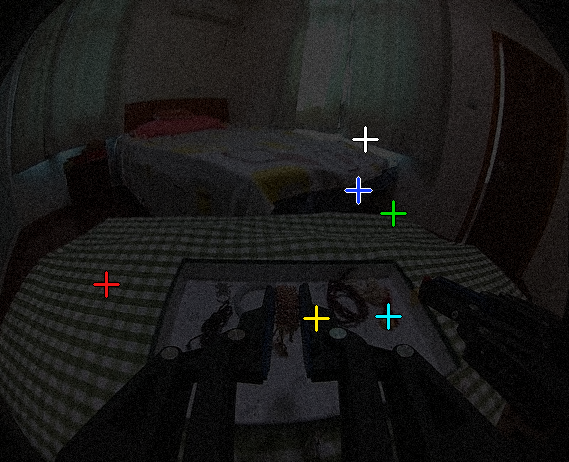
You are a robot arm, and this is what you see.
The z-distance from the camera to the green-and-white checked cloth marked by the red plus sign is two hundred fifty millimetres.
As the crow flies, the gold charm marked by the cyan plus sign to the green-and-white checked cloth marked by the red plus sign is four hundred nineteen millimetres.
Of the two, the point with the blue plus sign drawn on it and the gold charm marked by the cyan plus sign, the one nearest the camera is the gold charm marked by the cyan plus sign.
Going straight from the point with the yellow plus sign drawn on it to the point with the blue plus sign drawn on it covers one thousand ninety-five millimetres.
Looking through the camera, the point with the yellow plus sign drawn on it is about eighty-nine millimetres away.
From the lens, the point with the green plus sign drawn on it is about one thousand seven hundred six millimetres away.
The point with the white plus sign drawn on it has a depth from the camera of one thousand five hundred fifty millimetres.
